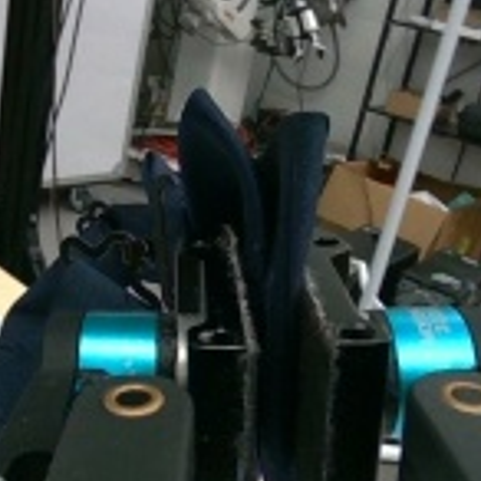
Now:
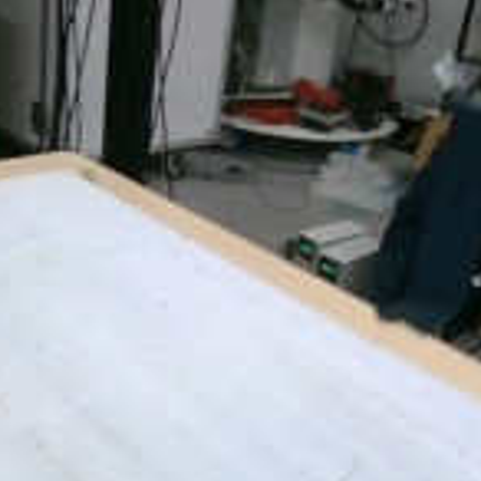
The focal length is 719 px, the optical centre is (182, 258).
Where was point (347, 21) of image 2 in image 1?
[261, 61]
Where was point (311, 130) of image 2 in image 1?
hidden
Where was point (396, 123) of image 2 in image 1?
hidden
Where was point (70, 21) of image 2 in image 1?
out of view
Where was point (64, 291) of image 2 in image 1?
out of view
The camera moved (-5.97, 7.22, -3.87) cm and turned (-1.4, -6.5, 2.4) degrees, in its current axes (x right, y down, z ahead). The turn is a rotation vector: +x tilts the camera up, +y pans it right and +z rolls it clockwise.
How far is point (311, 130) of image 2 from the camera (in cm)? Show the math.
Match in image 1: hidden, so can't triangulate
Estimated depth ≈ 294.3 cm
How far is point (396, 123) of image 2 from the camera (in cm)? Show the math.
Match in image 1: hidden, so can't triangulate
Estimated depth ≈ 320.1 cm
